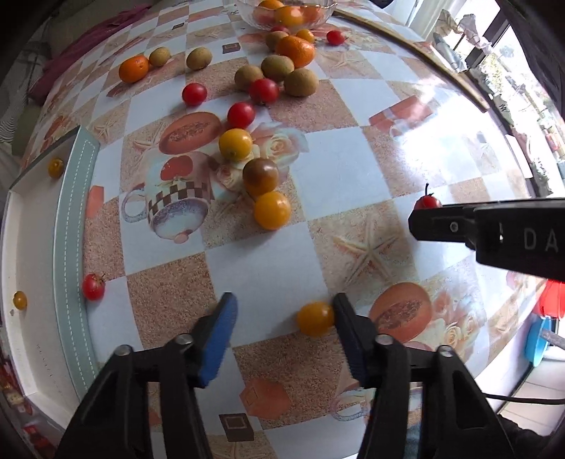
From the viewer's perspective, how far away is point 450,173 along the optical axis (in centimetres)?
14.6

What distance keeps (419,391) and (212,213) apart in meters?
0.193

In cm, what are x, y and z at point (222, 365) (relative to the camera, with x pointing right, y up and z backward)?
(-3.8, -7.7, -11.5)

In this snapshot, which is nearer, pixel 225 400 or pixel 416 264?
pixel 225 400

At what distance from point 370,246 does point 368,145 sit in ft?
0.253

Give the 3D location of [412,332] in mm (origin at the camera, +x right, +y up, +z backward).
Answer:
(87, -62, -120)

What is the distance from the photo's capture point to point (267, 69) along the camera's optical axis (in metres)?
0.138

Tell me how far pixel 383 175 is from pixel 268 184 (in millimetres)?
84

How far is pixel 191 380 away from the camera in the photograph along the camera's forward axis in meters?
0.060

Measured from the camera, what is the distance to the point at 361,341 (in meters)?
0.070

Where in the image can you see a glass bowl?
(317, 18)

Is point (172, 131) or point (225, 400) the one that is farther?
point (172, 131)

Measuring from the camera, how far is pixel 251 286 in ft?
0.410

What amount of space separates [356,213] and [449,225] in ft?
0.206

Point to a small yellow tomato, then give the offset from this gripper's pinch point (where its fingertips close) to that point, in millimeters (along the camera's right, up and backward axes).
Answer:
(315, 318), offset (16, -6, 21)

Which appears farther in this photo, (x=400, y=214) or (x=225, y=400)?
(x=400, y=214)

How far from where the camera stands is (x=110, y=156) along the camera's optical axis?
0.139 meters

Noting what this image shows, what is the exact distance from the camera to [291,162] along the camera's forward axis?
0.459ft

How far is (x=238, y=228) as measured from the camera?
13.1cm

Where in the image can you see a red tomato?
(92, 287)
